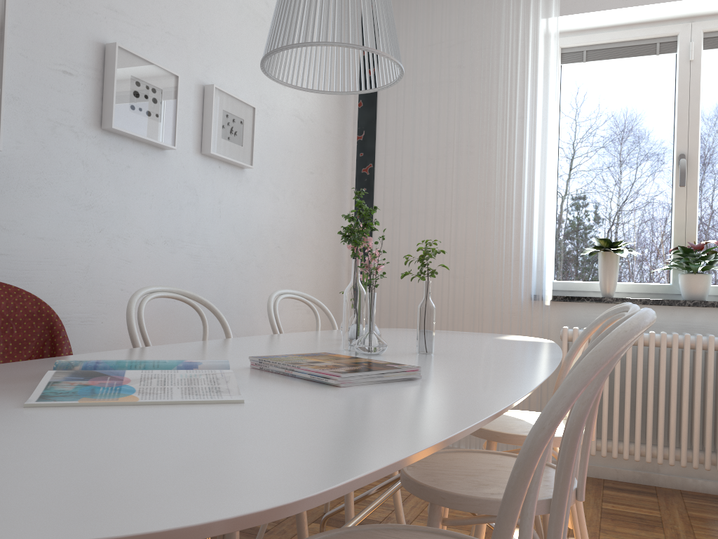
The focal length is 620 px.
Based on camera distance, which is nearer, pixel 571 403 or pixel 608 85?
pixel 571 403

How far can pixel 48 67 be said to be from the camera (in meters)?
1.79

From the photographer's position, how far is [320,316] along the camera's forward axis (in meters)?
3.48

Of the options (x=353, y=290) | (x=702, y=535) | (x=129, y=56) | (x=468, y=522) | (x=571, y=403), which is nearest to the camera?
(x=571, y=403)

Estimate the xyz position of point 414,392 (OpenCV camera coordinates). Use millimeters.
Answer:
(86, 175, 969)

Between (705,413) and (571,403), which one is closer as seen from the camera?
(571,403)

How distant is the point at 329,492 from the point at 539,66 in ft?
10.7

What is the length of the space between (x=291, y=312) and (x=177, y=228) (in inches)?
38.1

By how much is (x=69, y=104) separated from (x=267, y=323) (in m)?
1.38

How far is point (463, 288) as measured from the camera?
347 cm

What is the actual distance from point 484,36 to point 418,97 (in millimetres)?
482

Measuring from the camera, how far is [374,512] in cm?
260

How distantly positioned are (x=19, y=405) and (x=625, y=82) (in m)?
3.54

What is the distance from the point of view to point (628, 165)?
3450mm

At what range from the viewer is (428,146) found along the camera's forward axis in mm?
3543

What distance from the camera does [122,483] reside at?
0.48 meters

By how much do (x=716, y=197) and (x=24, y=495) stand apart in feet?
11.8

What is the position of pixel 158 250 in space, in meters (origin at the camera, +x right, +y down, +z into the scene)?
(-0.72, -0.11, 2.24)

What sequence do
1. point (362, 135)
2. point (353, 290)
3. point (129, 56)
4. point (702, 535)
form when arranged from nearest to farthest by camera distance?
point (353, 290) → point (129, 56) → point (702, 535) → point (362, 135)

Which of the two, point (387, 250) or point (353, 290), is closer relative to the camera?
point (353, 290)

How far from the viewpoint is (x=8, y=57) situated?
1.68 m

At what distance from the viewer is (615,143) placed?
3481 millimetres

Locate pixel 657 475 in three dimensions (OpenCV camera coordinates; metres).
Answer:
(1.49, 0.97, 3.11)
